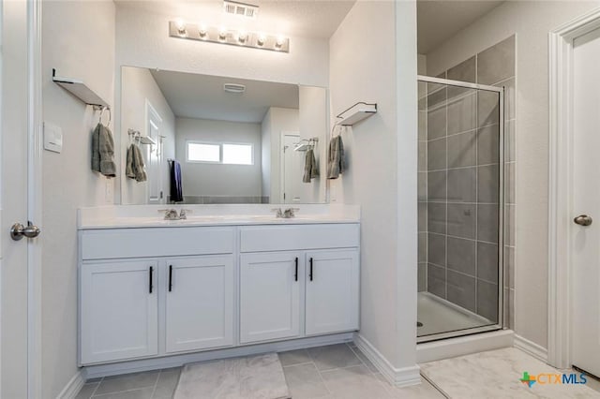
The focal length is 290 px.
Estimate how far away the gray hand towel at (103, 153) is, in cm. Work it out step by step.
Opposite edges: (103, 124), (103, 175)
Actual span ≈ 31.1 cm
Span in pixels = 175 - 124 = 51 px
Distance from the camera = focal length * actual span / span in pixels = 290 * 31.1 / 51 = 176.8 cm
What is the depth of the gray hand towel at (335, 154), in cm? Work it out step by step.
Opposite edges: (336, 135), (335, 178)
Actual span ≈ 33.6 cm
Span in pixels = sqrt((336 - 335)^2 + (178 - 135)^2) = 43 px
Distance from the camera = focal length * actual span / span in pixels = 290 * 33.6 / 43 = 226.6 cm
